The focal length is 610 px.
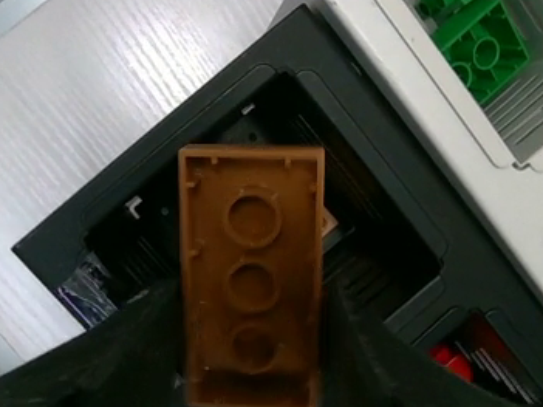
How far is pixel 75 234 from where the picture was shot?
16.6cm

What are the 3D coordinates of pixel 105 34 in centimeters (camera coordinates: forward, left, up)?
(28.9, 7.8, 7.9)

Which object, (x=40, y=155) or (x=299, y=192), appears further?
(x=40, y=155)

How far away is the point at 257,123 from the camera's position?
27.5 cm

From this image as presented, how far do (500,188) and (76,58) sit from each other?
0.20 meters

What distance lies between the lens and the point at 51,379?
84 mm

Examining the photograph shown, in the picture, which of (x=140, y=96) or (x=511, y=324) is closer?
(x=511, y=324)

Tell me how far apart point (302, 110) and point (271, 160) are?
2.03 inches

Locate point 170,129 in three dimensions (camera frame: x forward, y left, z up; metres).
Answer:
(0.168, 0.028, 0.020)

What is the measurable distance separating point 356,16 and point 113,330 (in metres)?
0.11

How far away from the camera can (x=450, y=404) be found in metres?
0.07

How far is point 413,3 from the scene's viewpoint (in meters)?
0.28

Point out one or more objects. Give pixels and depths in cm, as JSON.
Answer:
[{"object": "black bin", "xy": [392, 181], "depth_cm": 17.6}]

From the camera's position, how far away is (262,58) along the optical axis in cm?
17.0

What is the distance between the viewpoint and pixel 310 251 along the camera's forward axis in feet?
0.46

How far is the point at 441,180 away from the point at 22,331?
218 mm

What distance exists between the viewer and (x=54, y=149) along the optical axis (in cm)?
29.0

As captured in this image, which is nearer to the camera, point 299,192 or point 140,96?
point 299,192
